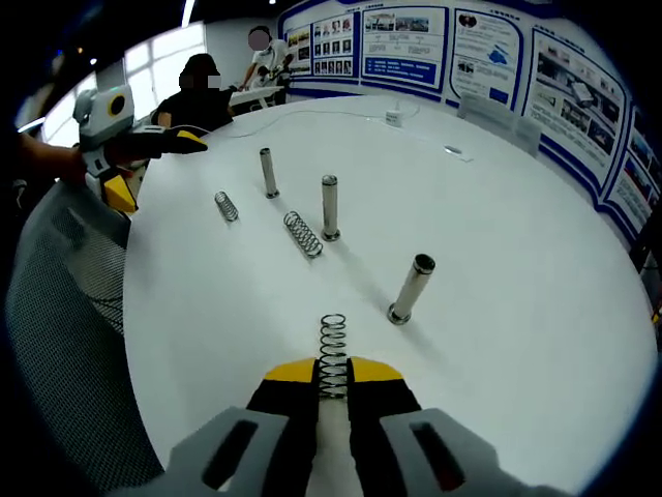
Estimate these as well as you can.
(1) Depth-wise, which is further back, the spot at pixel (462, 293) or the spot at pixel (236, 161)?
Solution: the spot at pixel (236, 161)
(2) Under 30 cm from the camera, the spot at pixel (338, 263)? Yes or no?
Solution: yes
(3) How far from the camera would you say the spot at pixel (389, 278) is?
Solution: 16.7 cm
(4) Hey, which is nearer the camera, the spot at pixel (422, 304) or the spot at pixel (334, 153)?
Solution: the spot at pixel (422, 304)
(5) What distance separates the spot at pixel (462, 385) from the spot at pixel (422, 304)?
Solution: 6.8 cm
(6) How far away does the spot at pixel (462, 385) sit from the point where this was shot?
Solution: 10.7 cm
